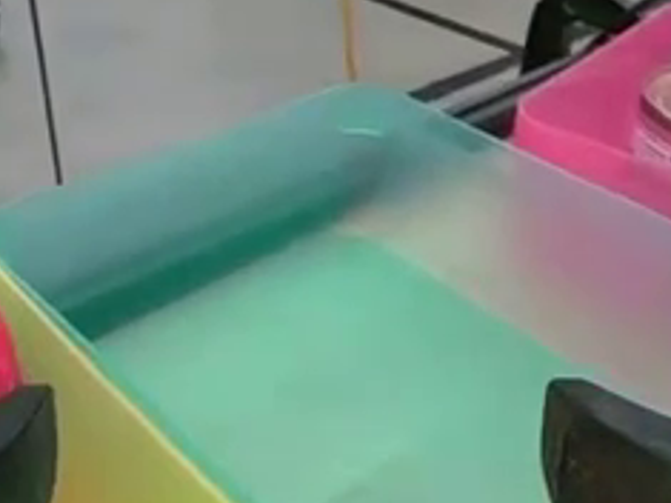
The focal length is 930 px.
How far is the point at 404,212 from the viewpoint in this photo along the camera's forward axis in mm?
402

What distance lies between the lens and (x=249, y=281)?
1.231ft

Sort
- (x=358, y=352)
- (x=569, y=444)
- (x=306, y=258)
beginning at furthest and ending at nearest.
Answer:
(x=306, y=258)
(x=358, y=352)
(x=569, y=444)

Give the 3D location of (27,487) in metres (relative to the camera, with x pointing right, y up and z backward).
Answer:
(-0.031, -0.024, -0.090)

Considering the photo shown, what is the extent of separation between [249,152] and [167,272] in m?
0.06

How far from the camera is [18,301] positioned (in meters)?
0.25

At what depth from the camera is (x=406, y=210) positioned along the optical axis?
0.40 m

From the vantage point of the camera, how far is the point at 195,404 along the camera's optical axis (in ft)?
1.03

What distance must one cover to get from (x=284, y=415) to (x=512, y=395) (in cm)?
8.2

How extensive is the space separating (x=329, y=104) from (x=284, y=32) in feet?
8.07

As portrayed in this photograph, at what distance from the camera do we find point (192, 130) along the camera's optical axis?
221.1 centimetres

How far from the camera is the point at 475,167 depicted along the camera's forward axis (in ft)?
1.21

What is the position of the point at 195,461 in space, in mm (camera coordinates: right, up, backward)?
(-33, -48, -212)

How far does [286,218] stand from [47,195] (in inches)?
4.62

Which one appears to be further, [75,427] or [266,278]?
[266,278]

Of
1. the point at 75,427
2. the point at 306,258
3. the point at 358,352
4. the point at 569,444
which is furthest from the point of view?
the point at 306,258

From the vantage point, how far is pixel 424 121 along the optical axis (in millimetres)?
377

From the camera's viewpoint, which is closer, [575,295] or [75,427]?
[75,427]

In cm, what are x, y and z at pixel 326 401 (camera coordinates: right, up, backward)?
(-0.4, -5.2, -32.4)

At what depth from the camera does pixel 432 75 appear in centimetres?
259.0

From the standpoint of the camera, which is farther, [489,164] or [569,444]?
[489,164]

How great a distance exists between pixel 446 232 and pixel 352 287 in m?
0.04
